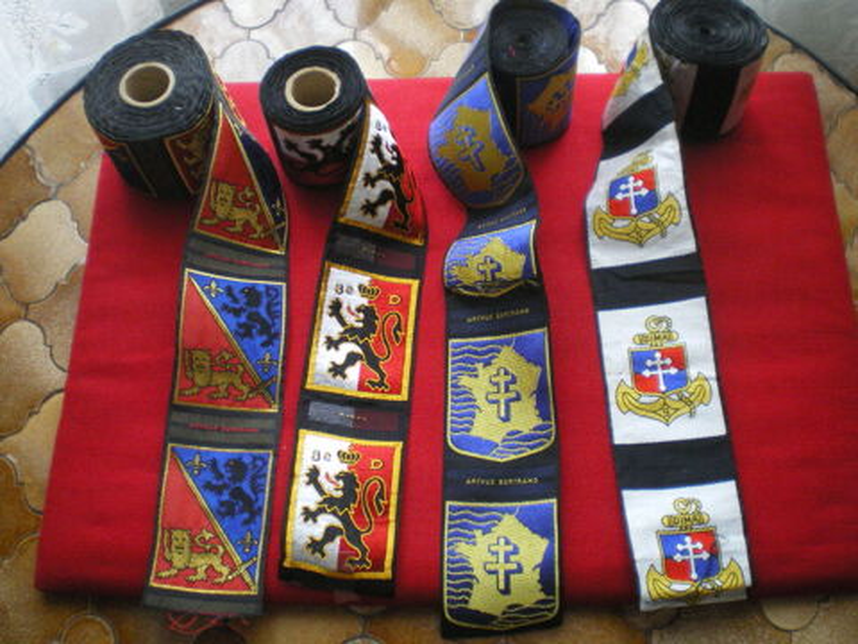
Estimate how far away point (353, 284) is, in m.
0.494
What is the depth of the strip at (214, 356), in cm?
52.2
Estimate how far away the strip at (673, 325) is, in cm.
53.1
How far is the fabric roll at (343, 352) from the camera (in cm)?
52.5
